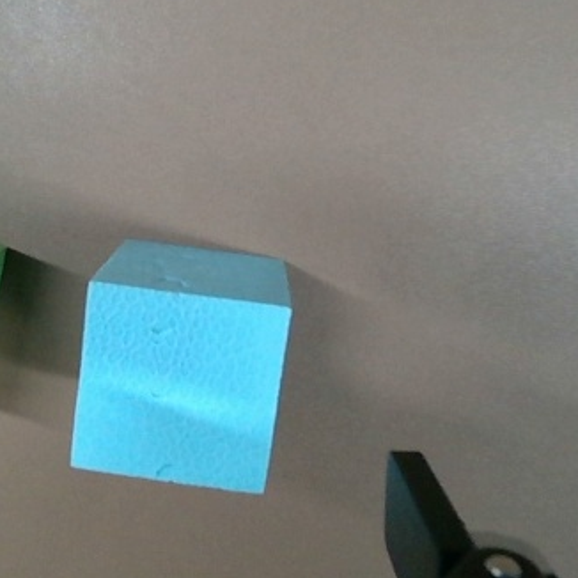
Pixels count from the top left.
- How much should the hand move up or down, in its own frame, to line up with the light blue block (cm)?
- up 1.9 centimetres
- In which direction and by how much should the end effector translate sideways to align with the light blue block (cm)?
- left 0.3 centimetres
